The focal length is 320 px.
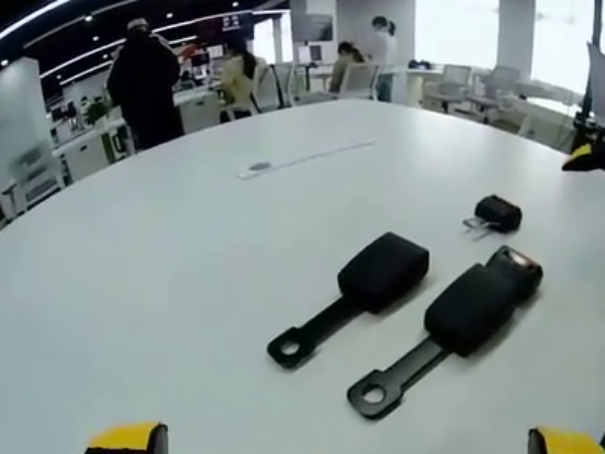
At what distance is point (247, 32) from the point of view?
191.30 inches

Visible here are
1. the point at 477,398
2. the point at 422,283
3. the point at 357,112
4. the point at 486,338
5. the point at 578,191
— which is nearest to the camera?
the point at 477,398

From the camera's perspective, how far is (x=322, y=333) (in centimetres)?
24.2

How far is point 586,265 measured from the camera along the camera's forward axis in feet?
0.879

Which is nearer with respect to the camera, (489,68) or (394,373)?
(394,373)

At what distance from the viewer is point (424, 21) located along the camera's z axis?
3752 mm

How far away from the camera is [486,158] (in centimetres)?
55.5

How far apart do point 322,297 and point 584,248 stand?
1.129 ft

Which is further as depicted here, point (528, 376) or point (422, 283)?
point (422, 283)

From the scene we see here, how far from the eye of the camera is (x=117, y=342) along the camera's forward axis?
26.1 cm

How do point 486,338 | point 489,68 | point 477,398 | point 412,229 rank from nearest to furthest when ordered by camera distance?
1. point 477,398
2. point 486,338
3. point 412,229
4. point 489,68

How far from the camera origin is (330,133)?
72.7 centimetres

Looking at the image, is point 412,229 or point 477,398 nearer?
point 477,398

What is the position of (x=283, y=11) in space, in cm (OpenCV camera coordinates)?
(-46.4, -384.8, 477.5)

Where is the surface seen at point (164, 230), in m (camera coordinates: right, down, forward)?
(-0.197, 0.000, 0.428)

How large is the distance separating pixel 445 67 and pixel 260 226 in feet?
13.956

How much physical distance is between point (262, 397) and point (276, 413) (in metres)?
0.017

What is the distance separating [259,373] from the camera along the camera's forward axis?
0.222 metres

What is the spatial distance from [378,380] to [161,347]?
18.9 cm

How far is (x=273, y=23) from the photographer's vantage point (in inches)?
185.39

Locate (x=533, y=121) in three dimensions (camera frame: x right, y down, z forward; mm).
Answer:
(1594, -830, 1781)

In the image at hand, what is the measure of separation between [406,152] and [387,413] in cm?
51.4

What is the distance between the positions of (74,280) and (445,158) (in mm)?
648
